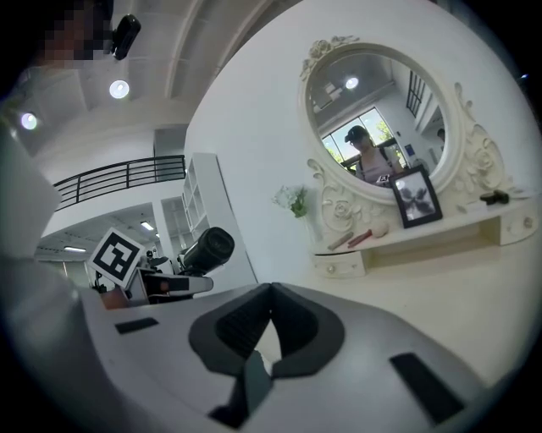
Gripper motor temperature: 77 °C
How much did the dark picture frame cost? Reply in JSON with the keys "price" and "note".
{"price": null, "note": "The photo does not show what the frame cost."}
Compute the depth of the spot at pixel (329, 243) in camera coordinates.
Approximately 41.5 centimetres.
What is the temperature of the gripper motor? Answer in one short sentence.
The gripper motor is at 77 °C.
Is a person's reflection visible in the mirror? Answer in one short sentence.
Yes, a person wearing a cap is reflected in the mirror.
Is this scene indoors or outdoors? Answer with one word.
Indoors
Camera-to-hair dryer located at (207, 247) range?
Approximately 20.3 centimetres.
